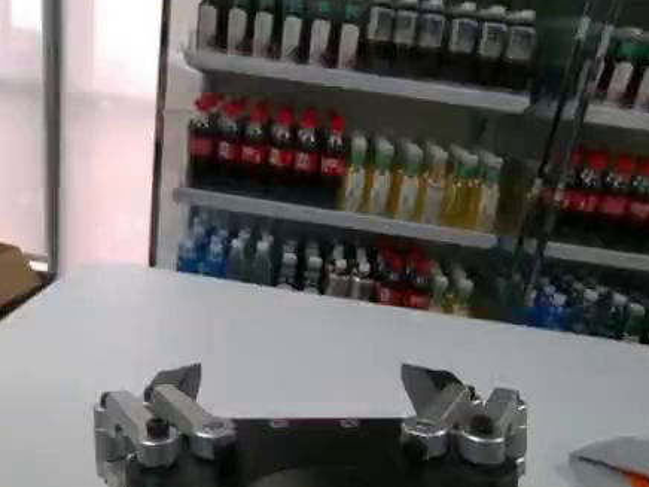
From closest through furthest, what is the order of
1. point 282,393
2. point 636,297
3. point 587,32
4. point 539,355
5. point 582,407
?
point 282,393 → point 582,407 → point 539,355 → point 587,32 → point 636,297

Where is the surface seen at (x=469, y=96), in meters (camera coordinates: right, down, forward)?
(0.358, -0.368, 1.277)

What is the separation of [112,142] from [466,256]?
4.618 feet

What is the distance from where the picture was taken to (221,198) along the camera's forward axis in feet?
4.307

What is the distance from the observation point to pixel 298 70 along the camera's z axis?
49.69 inches

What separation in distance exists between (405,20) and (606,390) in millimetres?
1034

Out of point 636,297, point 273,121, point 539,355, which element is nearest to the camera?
point 539,355

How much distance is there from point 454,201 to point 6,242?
1.881 metres

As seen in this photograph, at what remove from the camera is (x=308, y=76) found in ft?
4.162

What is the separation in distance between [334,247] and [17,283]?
1381 millimetres

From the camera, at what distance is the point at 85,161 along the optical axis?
193.2 centimetres

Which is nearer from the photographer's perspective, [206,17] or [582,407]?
[582,407]

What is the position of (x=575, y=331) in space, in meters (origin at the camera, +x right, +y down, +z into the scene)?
(0.709, 0.252, 1.467)

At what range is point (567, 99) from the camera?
1.184 meters

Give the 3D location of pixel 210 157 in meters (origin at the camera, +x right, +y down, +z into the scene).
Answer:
(-0.313, -0.235, 1.322)

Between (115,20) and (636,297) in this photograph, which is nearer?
(636,297)

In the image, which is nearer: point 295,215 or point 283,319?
point 283,319

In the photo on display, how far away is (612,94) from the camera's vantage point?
1339 millimetres

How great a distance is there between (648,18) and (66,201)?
2126 millimetres

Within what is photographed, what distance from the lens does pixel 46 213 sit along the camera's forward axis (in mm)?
1966

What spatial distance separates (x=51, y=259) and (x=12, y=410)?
1981 millimetres

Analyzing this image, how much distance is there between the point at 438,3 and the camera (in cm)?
129.6

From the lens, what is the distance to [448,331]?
59.1cm
